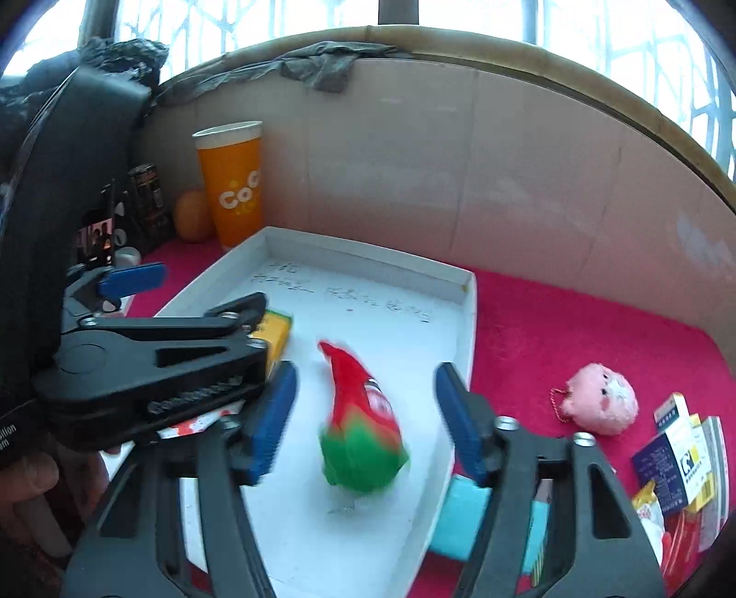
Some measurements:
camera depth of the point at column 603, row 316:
28.1 cm
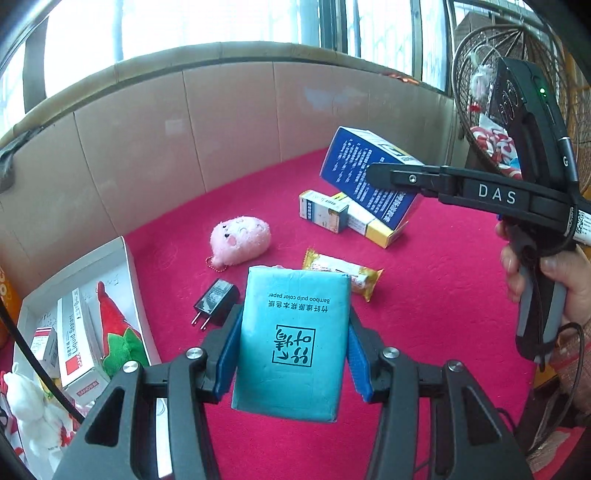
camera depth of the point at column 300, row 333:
9.4 cm
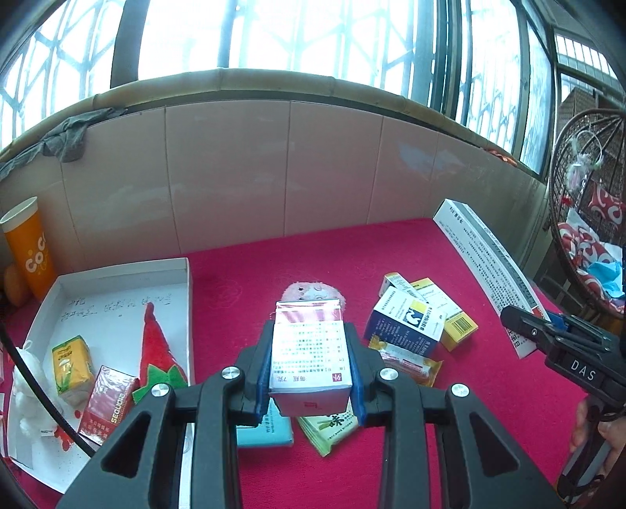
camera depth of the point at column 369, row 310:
30.9 cm
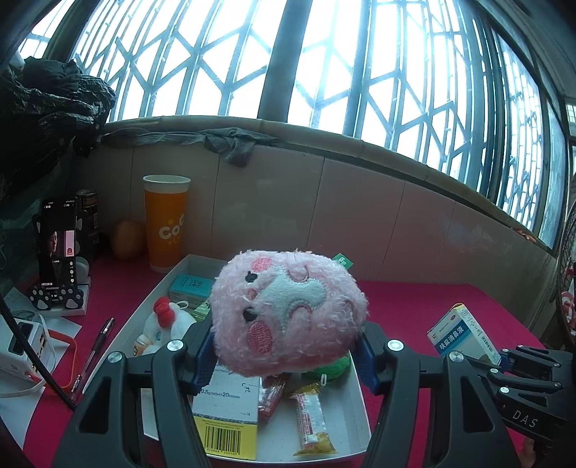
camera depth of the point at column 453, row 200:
45.8 cm
